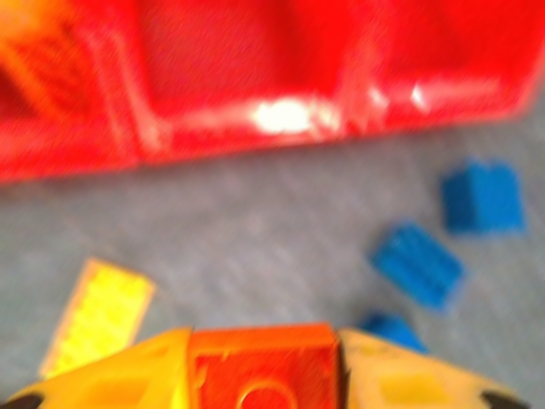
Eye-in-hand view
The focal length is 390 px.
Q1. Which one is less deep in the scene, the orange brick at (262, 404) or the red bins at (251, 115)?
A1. The orange brick.

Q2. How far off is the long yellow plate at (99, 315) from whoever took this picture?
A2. 20.5 centimetres.

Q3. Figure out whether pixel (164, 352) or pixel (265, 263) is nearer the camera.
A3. Pixel (164, 352).

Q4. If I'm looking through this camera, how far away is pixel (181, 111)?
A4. 19.7 centimetres.

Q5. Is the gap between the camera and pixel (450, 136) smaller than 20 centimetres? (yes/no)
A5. No.

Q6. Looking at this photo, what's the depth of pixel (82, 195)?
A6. 22.6 centimetres.

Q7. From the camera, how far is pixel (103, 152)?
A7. 19.7 centimetres.

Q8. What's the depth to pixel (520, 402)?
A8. 6.1 centimetres.

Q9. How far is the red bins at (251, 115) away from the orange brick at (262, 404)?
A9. 15.7 centimetres.

